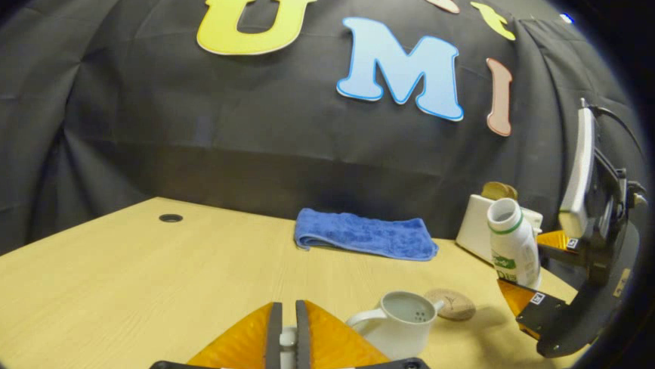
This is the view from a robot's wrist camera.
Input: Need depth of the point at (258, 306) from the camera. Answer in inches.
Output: roughly 9.8in
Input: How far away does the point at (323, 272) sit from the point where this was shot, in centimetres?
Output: roughly 37.9cm
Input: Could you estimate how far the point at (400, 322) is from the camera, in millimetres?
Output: roughly 178mm
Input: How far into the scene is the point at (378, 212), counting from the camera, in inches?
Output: roughly 25.7in
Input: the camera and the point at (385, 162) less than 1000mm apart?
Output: yes
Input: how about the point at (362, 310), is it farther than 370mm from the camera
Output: no
